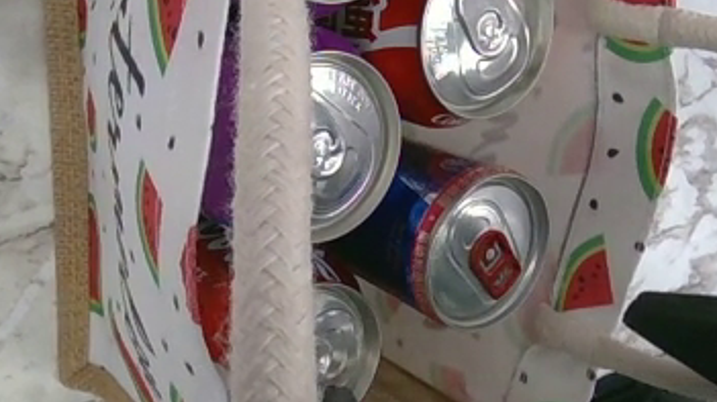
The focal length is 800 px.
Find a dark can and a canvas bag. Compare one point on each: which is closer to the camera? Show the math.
Dark can: pixel (452, 241), depth ≈ 23.8 cm
Canvas bag: pixel (131, 98), depth ≈ 21.2 cm
Compare the depths: 21.2 < 23.8
Closer: canvas bag
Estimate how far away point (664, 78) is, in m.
0.247
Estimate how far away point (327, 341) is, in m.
0.245
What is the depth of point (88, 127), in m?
0.277
